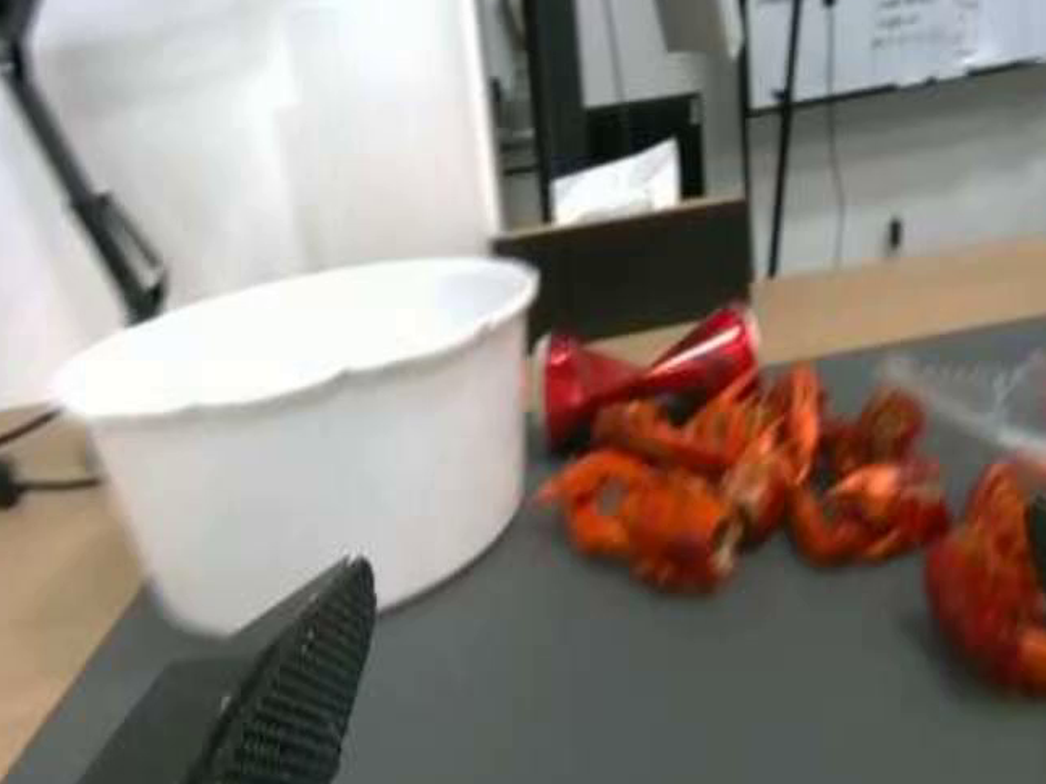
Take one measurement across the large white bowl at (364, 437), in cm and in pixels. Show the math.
Real size ≈ 17.7 cm
Endpoints: (106, 476), (523, 414)
Apparent size = √((523 − 106)² + (476 − 414)²) = 422 px
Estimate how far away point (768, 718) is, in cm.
26.1
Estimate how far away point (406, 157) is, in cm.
69.1
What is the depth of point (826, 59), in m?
2.500
